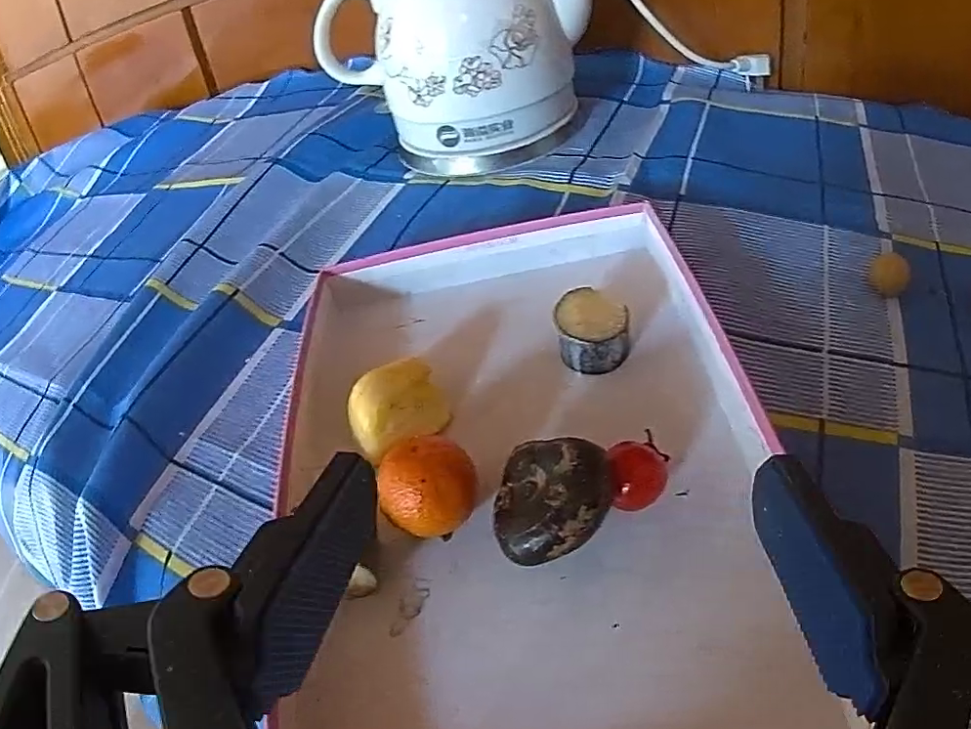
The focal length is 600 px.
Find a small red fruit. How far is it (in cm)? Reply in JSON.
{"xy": [637, 476], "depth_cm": 20.8}
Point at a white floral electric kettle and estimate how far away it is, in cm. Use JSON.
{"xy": [464, 58], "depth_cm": 37.8}
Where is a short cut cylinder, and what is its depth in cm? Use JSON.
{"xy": [590, 330], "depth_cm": 26.2}
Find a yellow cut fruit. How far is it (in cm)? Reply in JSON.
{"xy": [399, 401], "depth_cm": 24.2}
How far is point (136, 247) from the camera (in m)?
0.439
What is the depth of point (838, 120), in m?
0.448
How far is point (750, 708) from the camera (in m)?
0.155
